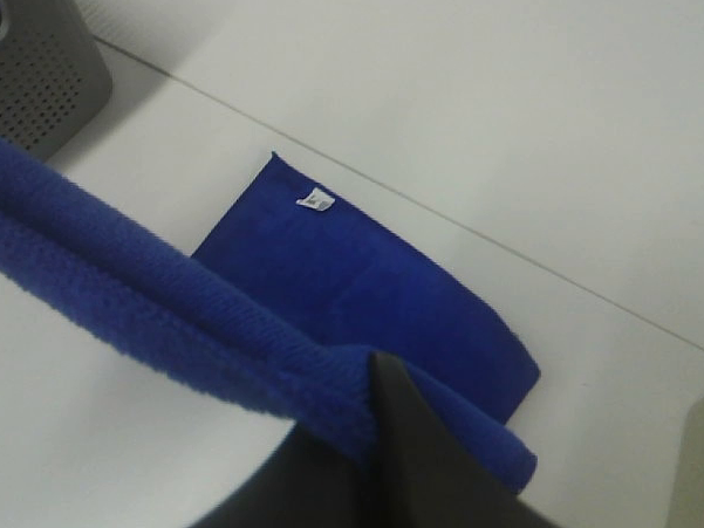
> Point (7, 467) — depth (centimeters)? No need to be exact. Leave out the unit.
42
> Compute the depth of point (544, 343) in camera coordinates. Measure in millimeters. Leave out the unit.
461
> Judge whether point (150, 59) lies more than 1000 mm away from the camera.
no
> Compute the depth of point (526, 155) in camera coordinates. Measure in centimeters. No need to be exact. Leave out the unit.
51
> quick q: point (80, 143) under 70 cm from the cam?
yes
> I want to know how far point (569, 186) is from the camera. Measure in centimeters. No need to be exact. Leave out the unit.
50
